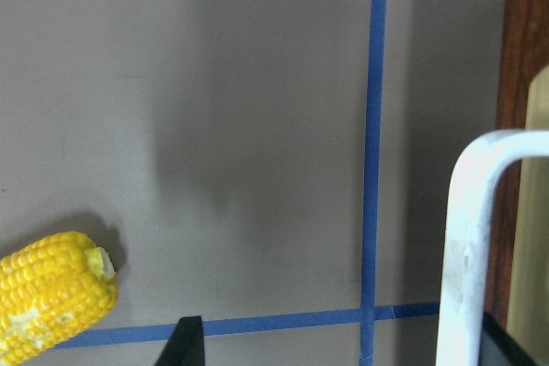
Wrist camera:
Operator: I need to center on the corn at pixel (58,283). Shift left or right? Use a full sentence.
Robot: The corn at pixel (58,283) lies to the gripper's left.
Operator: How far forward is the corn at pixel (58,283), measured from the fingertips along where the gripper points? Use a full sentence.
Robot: The forward offset of the corn at pixel (58,283) from the gripper's fingertips along the gripper's axis is 1.7 in.
